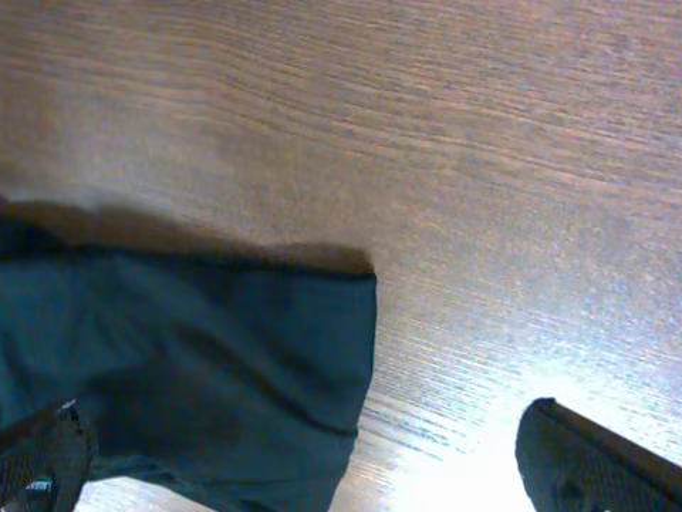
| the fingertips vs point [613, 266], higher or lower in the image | lower |
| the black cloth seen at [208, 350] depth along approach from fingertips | 15cm |
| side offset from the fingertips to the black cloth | left 6cm |
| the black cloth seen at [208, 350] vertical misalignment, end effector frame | down 9cm |
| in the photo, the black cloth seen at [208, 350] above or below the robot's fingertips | above |
